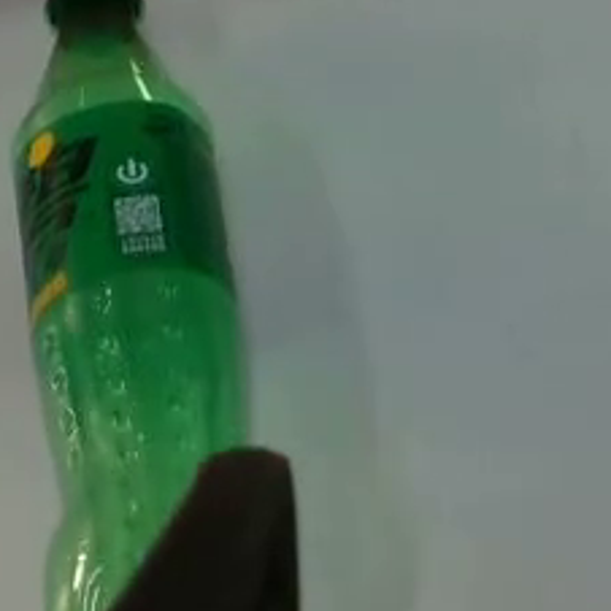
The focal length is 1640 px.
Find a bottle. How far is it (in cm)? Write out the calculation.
Pixel: (133, 306)
Endpoints: (30, 307), (235, 292)
Span in the image = sqrt((235 - 30)^2 + (307 - 292)^2) = 206 px
Real span ≈ 5.5 cm
Distance from the camera = focal length * real span / span in the image = 1640 * 5.5 / 206 = 43.8 cm
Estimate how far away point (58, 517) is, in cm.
46.1
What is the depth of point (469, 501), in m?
0.456
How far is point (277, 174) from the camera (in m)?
0.532
